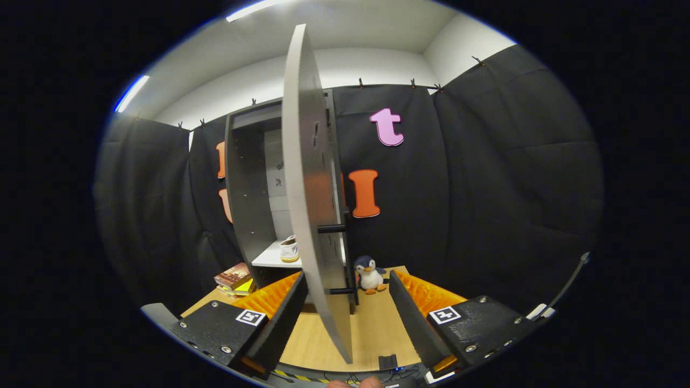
I want the one farther from the camera, the spot at pixel column 359, row 308 or the spot at pixel column 400, row 144. -> The spot at pixel column 400, row 144
From this vantage point, how far off is the spot at pixel column 387, row 185? A rough figure will do. Spell it out. -> Thirty-six inches
The spot at pixel column 372, row 108 is how far from the camera? A rough figure will do. Spell it out. -> Thirty-four inches
What's the camera's distance to the spot at pixel column 388, row 182? A rough figure will do. Spell it out. -> Thirty-six inches
At what distance from the camera does the spot at pixel column 322, row 74 appear? A rough figure will do. Spell it out. -> Thirty-six inches
What is the distance between the camera and the spot at pixel column 449, row 169? A rough figure will do. Spell it out. -> Thirty-six inches
What is the direct line distance between the spot at pixel column 387, row 185 and the spot at pixel column 322, row 74? A rough figure will do. Spell it out. -> Thirty-nine inches
